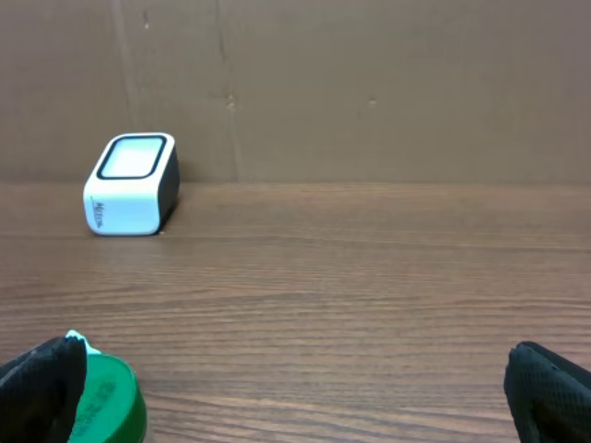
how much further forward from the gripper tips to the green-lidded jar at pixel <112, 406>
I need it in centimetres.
7.5 centimetres
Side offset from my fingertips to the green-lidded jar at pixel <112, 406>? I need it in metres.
left 0.087 metres
